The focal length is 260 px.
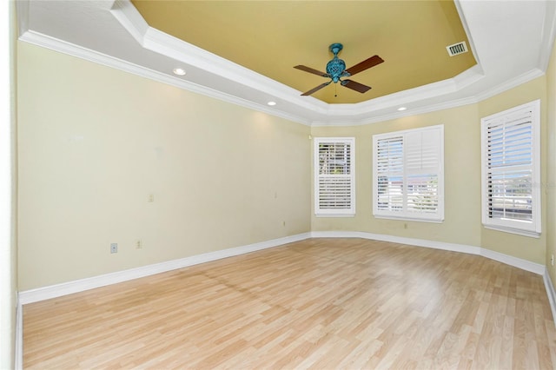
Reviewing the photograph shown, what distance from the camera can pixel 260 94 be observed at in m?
4.57

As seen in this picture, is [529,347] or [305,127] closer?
[529,347]

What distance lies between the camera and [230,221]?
4.68 m

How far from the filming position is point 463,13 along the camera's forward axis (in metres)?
2.45

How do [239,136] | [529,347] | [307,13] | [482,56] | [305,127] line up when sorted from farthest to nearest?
1. [305,127]
2. [239,136]
3. [482,56]
4. [307,13]
5. [529,347]

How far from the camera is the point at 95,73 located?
10.5 ft

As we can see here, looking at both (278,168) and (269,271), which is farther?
(278,168)

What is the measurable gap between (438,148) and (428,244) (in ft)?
6.46

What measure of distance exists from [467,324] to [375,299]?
823 millimetres

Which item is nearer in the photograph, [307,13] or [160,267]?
[307,13]

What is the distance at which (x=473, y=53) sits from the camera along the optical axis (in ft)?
10.9

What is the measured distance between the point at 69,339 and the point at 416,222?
5.80 m

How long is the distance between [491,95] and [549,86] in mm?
1218

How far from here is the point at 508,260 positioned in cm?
409

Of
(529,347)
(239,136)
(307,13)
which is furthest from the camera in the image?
(239,136)

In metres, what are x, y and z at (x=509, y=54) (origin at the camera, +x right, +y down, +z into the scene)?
(2.89, -1.63, 3.20)

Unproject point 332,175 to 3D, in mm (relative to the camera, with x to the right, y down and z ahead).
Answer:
(1359, -228, 6422)

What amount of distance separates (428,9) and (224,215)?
396cm

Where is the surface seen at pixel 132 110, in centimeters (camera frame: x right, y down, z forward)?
(-199, -102, 352)

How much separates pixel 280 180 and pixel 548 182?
415 centimetres

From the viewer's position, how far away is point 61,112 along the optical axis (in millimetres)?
2967

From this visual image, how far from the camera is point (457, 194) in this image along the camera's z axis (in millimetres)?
4977

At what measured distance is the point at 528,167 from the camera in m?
3.76
